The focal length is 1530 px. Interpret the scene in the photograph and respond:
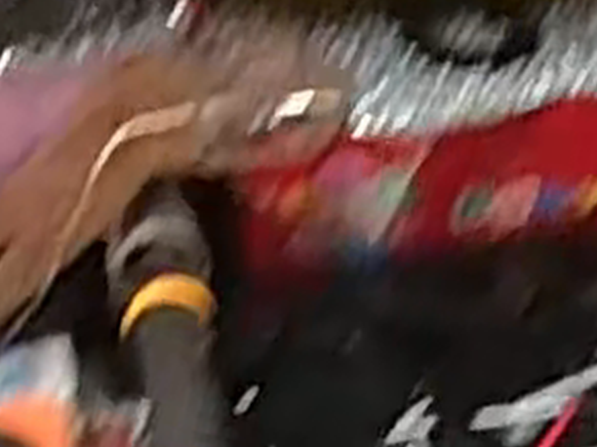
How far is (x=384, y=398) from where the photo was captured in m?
0.487

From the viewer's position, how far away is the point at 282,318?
1.732ft

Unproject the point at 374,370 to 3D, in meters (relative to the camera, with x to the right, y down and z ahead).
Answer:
(0.025, 0.048, 0.498)

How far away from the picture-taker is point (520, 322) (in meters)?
0.506

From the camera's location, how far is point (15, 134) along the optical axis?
1.865 feet

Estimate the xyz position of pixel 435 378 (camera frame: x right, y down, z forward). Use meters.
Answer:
(0.044, 0.050, 0.493)

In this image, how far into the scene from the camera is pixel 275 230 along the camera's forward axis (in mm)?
529

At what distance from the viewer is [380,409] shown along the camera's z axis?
48.3 centimetres

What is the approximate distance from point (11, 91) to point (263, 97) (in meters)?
0.107

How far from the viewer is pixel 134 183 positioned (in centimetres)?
49.1

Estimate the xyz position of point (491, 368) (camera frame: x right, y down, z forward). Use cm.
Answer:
(6.3, 4.7, 49.5)

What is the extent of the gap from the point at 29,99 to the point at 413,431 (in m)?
0.200

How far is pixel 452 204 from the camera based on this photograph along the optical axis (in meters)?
0.523

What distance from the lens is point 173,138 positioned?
0.492 metres
